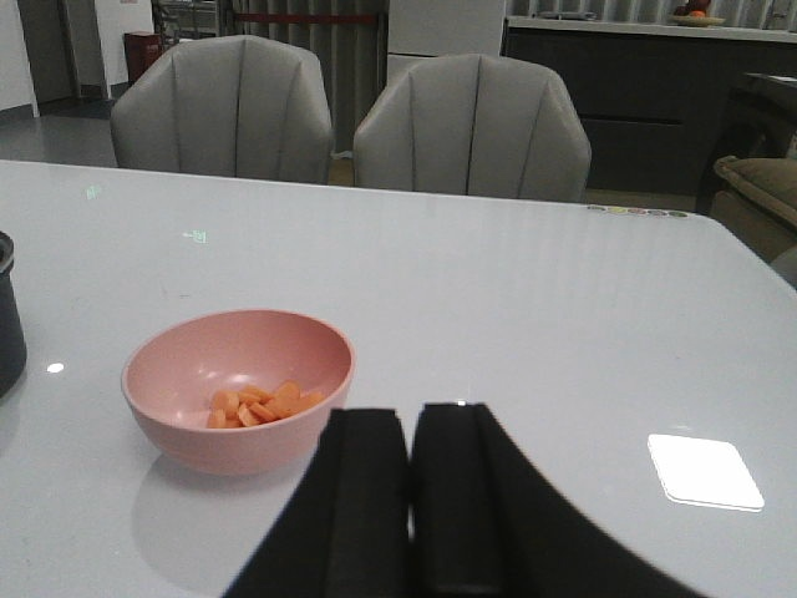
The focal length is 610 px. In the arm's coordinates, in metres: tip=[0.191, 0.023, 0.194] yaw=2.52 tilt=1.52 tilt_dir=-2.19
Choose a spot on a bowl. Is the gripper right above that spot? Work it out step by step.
Bowl: pixel (238, 386)
Going straight down, the gripper lands at: (410, 453)
Offset right in the picture ≈ -0.113 m
Offset up in the picture ≈ 0.260 m
Picture right, in the arm's axes = (cos(yaw), sin(yaw)) = (cos(2.52), sin(2.52)) = (-0.813, 0.582)
Picture up, in the arm's axes = (-sin(yaw), cos(yaw)) = (-0.582, -0.813)
Move = offset right · picture right + offset up · picture up = -0.113 · (-0.813, 0.582) + 0.260 · (-0.582, -0.813) = (-0.059, -0.277) m
Target = tip + move = (0.191, 0.023) + (-0.059, -0.277) = (0.132, -0.254) m
Length of the move = √((-0.059)² + (-0.277)²) = 0.283 m
Lined up (within 0.02 m)? 0.283 ≥ 0.02, so no
